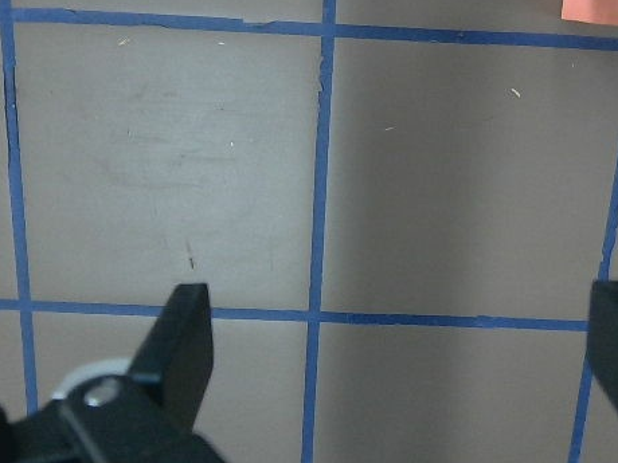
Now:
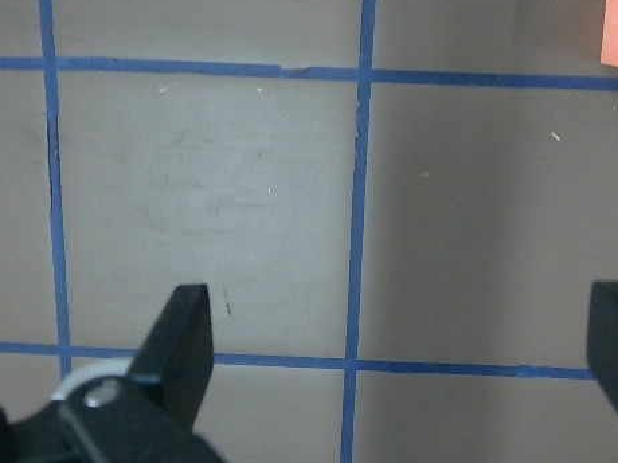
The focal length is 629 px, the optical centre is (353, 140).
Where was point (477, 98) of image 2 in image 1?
[439, 54]
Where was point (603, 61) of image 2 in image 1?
[564, 17]
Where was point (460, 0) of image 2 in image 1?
out of view
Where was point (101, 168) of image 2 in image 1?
[60, 122]
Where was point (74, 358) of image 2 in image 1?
[35, 314]
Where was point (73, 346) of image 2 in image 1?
[33, 301]
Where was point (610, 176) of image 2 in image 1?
[568, 132]
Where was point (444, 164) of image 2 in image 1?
[406, 119]
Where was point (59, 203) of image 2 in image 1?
[18, 157]
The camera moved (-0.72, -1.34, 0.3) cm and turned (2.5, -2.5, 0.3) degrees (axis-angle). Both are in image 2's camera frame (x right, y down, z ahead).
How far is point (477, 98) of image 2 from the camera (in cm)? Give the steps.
Match in image 1: (439, 54)
Lens distortion: small
With the camera's turn undone = (439, 54) rotated by (-2.5, 2.5, -0.3) degrees = (466, 81)
Parallax in y = 81 - 98 = -17 px
Pixels from centre = 81 - 140 = -59 px
Depth = (focal length * move down - pixels from centre * move ahead) / parallax = (629 * (-1.34) - (-59) * 0.3) / (-17) = (-842.86 - (-17.7)) / (-17) = -825.16 / (-17) = 48.5 cm
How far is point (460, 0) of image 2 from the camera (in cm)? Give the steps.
Match in image 1: out of view, so can't triangulate
Estimated depth ~ 46.1 cm
